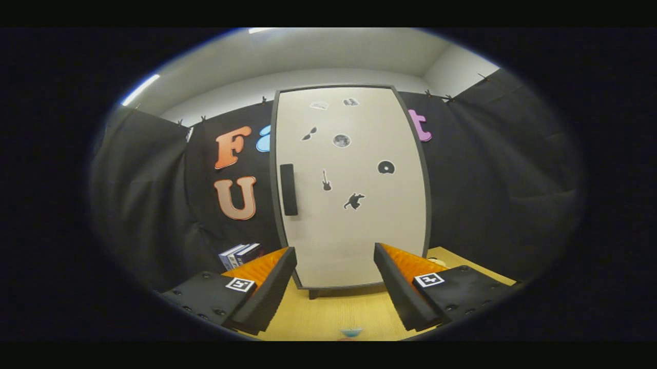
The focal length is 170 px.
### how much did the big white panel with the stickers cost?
i can't tell what it cost from the photo.

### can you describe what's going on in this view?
a two-fingered gripper is facing a pale door-like panel with a dark frame, a black handle and several black-and-white stickers. black fabric hangs around it with some colorful letters on it, and there's a light wooden surface below. a few books sit off to the left.

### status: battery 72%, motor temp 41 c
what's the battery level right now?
the battery is at 72%.

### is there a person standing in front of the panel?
no, there's nobody in view.

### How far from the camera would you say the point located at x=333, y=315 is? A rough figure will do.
Approximately 41 centimeters.

